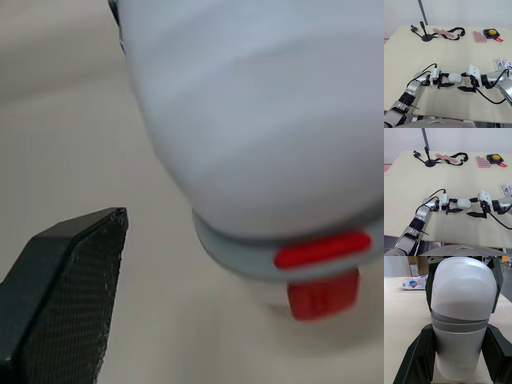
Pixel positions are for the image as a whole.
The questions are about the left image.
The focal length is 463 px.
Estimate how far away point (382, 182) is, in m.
0.09
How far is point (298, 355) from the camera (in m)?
0.12
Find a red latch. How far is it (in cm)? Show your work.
Position in the image: (320, 250)
Opposite edges: (273, 261), (369, 238)
Size in the image = √((369 − 273)² + (261 − 238)²) = 99 px
Actual size ≈ 1.9 cm
Depth = focal length × actual size ÷ size in the image = 463 × 1.9 ÷ 99 = 8.9 cm
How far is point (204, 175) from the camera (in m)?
0.08
